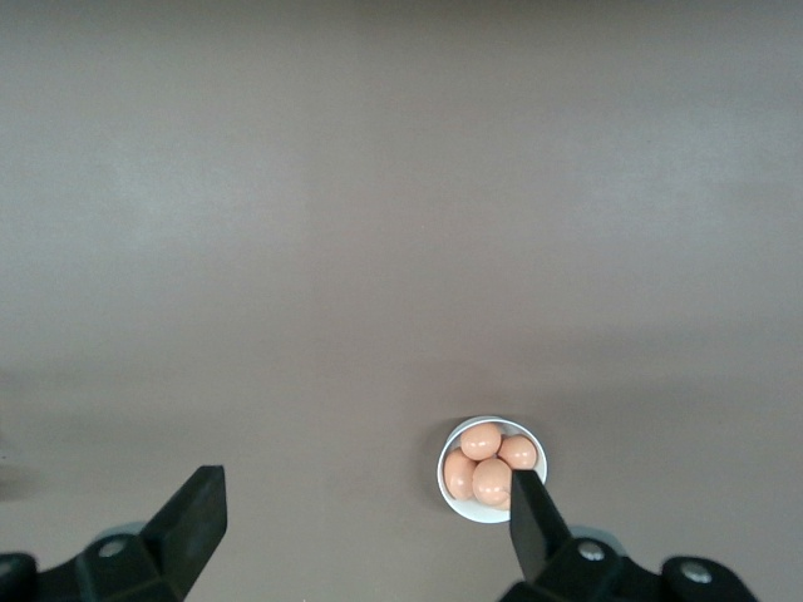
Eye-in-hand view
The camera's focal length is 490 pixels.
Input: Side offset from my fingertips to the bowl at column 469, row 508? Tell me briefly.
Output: 8.5 centimeters to the right, approximately.
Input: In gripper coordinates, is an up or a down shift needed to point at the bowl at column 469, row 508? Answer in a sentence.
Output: Move down.
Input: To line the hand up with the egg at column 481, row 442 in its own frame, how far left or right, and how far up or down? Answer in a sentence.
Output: Shift 9.5 centimeters to the right and 12.7 centimeters down.
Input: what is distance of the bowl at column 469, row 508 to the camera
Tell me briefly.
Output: 52.5 centimeters, roughly.
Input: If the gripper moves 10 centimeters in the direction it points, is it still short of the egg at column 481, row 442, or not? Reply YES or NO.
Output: YES
